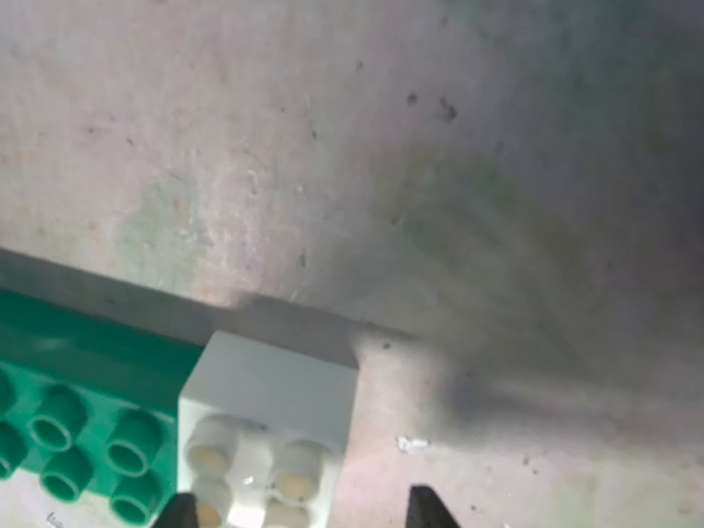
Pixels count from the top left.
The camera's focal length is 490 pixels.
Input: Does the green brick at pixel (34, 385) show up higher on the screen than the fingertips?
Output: yes
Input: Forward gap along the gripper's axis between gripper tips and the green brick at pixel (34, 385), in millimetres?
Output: approx. 11 millimetres
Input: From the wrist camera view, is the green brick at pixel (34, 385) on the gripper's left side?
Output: yes
